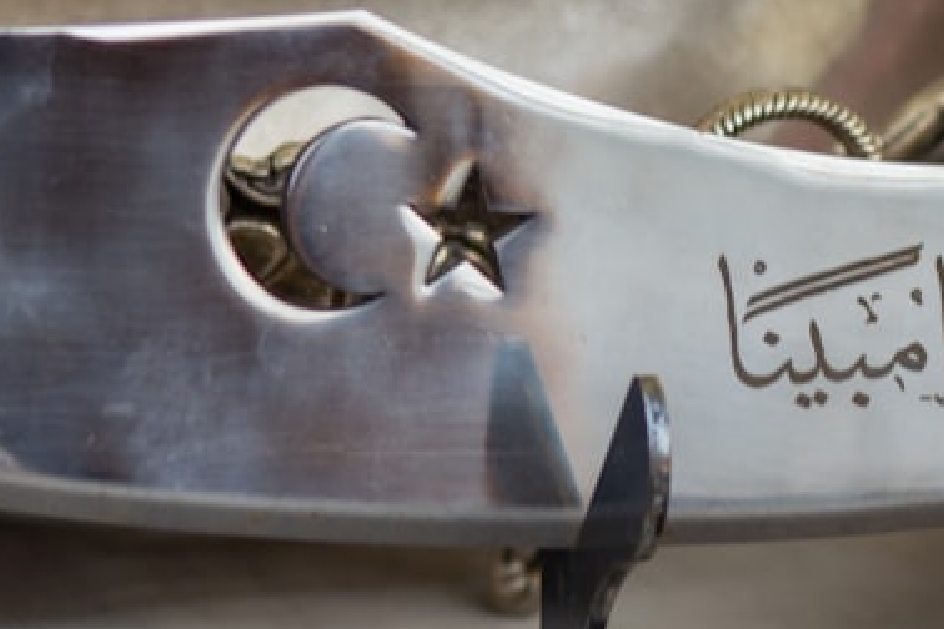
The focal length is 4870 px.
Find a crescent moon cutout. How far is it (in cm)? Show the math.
Location: (268, 195)
Opposite edges: (260, 303), (310, 88)
Span in pixels = sqrt((310 - 260)^2 + (303 - 88)^2) = 221 px
True span ≈ 3.6 cm
Depth = focal length * true span / span in pixels = 4870 * 3.6 / 221 = 79.3 cm
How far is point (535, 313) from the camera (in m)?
0.722
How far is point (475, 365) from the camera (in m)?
0.721
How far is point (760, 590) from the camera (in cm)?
91.2
